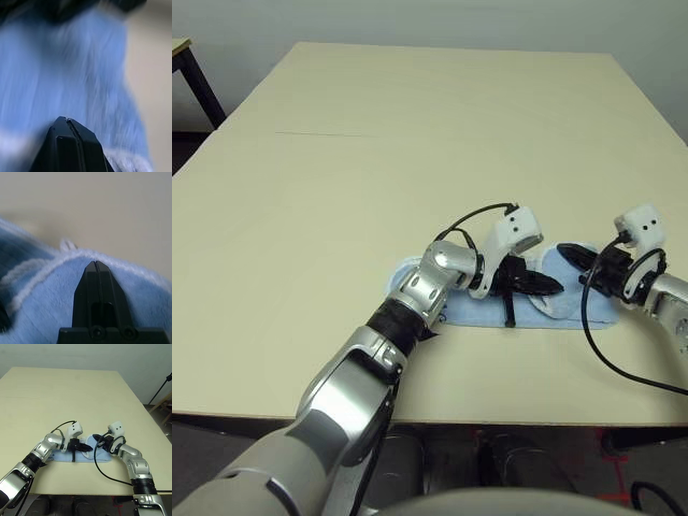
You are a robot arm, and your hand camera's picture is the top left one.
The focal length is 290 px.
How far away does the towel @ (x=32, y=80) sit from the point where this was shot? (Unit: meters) 0.158 meters
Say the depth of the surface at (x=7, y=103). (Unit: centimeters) 14.3 centimeters
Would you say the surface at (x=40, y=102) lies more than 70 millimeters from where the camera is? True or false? true
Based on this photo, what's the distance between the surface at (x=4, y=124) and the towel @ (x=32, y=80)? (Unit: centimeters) 3.3 centimeters
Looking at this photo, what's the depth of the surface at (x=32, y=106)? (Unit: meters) 0.147 meters
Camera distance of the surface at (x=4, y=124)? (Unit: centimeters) 13.4 centimeters
